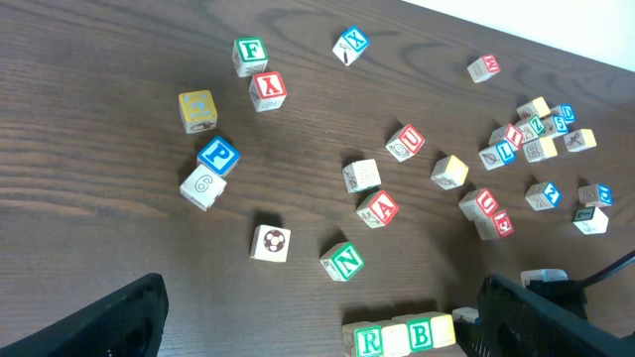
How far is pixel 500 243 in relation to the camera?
0.446 metres

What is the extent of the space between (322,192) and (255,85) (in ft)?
0.454

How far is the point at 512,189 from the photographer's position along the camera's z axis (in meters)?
0.483

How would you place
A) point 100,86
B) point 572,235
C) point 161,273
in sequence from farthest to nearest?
point 572,235
point 100,86
point 161,273

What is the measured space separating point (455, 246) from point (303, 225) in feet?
0.687

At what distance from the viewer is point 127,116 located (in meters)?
0.315

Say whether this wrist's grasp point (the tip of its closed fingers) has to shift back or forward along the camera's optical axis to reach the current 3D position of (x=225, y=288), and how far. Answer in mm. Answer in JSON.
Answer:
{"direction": "forward", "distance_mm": 211}

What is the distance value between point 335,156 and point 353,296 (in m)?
0.160

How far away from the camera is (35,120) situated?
28.6 cm

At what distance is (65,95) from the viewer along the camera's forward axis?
0.300m

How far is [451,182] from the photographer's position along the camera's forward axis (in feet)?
1.359

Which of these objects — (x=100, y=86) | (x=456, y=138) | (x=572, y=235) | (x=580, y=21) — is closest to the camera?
(x=100, y=86)

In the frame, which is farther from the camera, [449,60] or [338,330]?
[449,60]

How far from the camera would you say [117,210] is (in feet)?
0.954

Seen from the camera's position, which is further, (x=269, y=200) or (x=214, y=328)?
(x=269, y=200)

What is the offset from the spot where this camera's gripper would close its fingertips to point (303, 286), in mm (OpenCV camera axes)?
(-17, 77, 239)

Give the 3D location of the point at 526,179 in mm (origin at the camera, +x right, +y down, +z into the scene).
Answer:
(323, 2, 500)

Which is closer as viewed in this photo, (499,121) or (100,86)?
(100,86)

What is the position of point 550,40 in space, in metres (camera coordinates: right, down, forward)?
(0.443, -0.268, 0.614)

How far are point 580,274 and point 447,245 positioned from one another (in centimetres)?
25.6

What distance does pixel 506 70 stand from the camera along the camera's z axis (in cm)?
55.5

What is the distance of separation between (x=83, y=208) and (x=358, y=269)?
0.855ft

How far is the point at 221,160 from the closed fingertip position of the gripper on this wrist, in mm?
236

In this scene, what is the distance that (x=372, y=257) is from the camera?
371mm

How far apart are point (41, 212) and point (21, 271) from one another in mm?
48

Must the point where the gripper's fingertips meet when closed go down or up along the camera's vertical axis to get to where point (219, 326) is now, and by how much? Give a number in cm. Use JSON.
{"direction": "down", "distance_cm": 10.3}

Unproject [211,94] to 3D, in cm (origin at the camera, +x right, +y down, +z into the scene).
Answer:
(-11.9, -9.2, 35.3)
